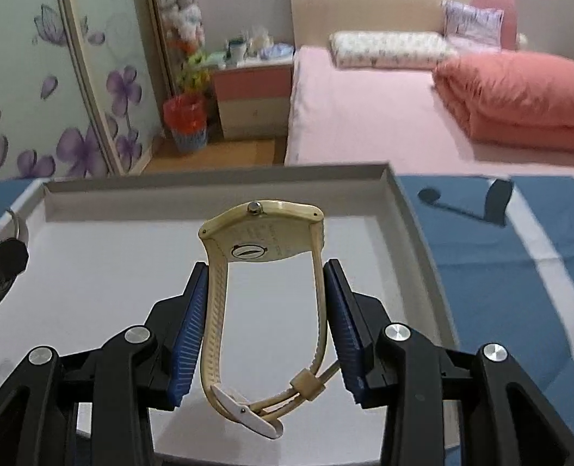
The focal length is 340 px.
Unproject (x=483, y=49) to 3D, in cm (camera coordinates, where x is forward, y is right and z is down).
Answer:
(143.1, 112.9, -96.8)

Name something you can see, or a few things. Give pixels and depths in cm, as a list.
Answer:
- bendy cream rubber-strap wristwatch (263, 295): 20.7 cm
- shallow grey tray (413, 237): 20.1 cm

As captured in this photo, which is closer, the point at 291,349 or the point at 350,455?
the point at 350,455

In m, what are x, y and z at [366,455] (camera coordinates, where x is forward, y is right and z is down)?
(0.128, 0.038, 0.105)

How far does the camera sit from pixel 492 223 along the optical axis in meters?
0.234

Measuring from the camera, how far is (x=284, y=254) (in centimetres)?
13.6

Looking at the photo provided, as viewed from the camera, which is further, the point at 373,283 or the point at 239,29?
the point at 239,29

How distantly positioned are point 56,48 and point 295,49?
1.314 meters

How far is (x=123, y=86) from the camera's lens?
4.911 feet

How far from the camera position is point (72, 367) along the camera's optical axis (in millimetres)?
68

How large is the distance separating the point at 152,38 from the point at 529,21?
2551mm

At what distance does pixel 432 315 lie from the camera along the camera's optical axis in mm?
164

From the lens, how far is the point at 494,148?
2.910ft

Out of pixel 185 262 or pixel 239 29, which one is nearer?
pixel 185 262

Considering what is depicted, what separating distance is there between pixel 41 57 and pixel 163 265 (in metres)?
1.288

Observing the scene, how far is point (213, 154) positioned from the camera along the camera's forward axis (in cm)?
183.0

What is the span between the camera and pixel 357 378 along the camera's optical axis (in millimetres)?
74

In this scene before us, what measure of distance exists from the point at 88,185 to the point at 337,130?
2.857 feet
